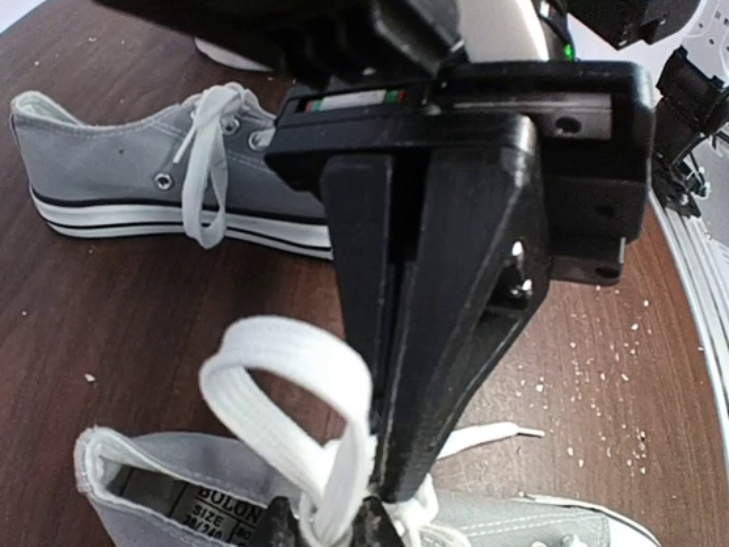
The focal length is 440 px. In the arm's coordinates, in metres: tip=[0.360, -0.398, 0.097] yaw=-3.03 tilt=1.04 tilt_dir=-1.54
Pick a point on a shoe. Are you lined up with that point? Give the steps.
Shoe: at (182, 169)
Going straight down, the gripper lands at: (325, 516)
Gap right in the picture ≈ -0.062 m
Gap up in the picture ≈ 0.143 m
Picture right, in the arm's axes = (cos(yaw), sin(yaw)) = (cos(-3.03), sin(-3.03)) = (-0.994, -0.111)
Picture up, in the arm's axes = (-sin(yaw), cos(yaw)) = (0.111, -0.994)
Move = gap right × picture right + gap up × picture up = -0.062 × (-0.994, -0.111) + 0.143 × (0.111, -0.994) = (0.078, -0.135) m
Target = tip + move = (0.360, -0.398) + (0.078, -0.135) = (0.438, -0.533) m
Distance to move = √(0.078² + (-0.135)²) = 0.156 m
Lined up (within 0.02 m)? 0.156 ≥ 0.02, so no
